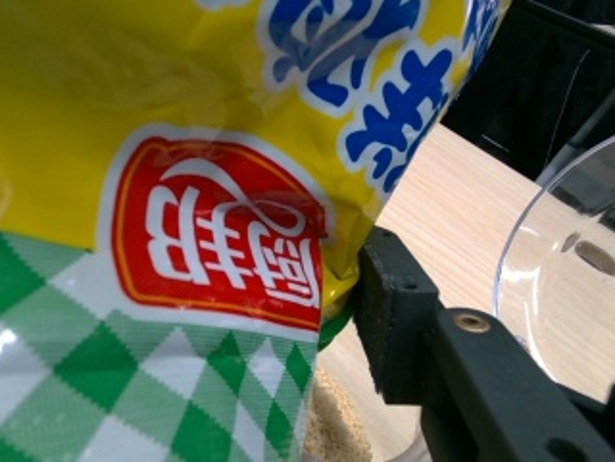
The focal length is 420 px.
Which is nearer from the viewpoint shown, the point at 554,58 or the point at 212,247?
the point at 212,247

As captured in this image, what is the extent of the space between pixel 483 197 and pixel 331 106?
0.408 meters

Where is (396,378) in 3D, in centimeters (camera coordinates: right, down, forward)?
(1.8, 3.1, 8.8)

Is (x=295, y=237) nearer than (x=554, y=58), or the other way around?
(x=295, y=237)

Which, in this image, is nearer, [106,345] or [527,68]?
[106,345]

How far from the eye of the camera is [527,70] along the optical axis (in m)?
1.664

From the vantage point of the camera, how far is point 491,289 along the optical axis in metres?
0.328

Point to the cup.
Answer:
(602, 280)

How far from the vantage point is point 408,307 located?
0.085m

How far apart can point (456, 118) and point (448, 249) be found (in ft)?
5.645

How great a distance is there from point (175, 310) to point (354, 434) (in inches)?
6.74

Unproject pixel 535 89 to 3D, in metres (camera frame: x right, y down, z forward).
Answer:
(0.915, -0.570, 1.746)

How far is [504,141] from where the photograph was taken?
191.6cm

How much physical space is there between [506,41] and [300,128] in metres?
1.926

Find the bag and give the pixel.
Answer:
(110,193)

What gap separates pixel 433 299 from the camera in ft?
0.283

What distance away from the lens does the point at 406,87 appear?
7.6 cm

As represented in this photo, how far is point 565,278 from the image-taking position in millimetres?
132

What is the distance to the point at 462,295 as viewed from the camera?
0.311 m
